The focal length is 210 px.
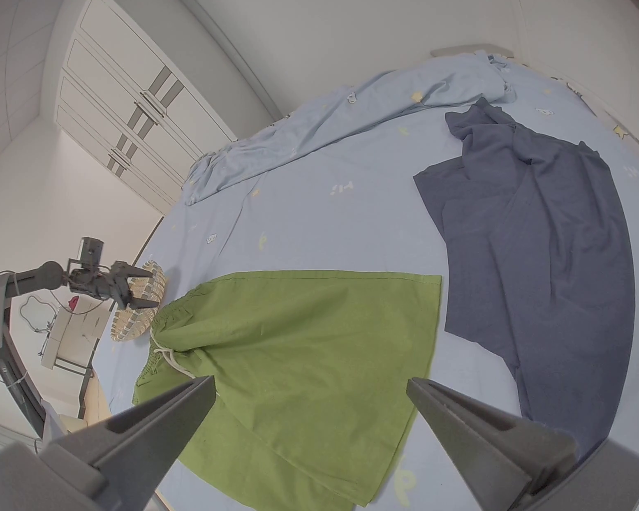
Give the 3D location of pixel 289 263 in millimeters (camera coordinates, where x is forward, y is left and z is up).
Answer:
(368, 52, -14)

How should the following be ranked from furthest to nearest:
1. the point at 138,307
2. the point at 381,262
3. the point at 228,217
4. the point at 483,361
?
the point at 228,217, the point at 138,307, the point at 381,262, the point at 483,361

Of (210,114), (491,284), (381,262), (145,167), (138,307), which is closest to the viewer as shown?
(491,284)

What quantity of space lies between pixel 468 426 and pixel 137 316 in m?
0.656

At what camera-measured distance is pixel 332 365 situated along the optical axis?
0.225 metres

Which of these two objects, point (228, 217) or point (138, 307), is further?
point (228, 217)

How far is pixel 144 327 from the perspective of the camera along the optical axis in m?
0.457

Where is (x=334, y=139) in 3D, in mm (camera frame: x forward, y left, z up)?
(572, -46, 329)

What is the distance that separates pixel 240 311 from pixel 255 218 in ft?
0.924

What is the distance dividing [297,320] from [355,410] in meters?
0.130

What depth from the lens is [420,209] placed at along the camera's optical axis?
31.2 cm

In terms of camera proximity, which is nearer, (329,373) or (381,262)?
(329,373)

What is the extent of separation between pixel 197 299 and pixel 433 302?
0.429 metres

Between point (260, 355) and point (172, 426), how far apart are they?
24.8 centimetres

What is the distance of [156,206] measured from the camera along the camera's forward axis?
1.878 meters

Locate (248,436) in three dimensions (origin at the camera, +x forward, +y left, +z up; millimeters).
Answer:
(204, 88, -229)

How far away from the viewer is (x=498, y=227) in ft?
0.732

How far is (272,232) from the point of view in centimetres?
44.6

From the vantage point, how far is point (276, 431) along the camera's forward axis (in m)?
0.198

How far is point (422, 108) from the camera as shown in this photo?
49.0 cm

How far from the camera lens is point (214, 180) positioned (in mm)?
843

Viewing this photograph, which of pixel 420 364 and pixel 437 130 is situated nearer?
pixel 420 364
